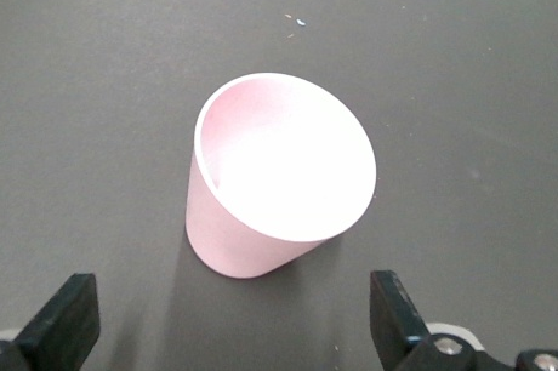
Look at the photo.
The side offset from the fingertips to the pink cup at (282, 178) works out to 18 millimeters right.
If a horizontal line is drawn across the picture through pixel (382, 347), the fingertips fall above it.
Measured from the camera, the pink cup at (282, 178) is 238 millimeters away.
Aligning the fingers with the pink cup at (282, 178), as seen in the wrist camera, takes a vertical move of 29 millimeters up.
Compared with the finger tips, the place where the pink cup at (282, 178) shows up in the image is higher.
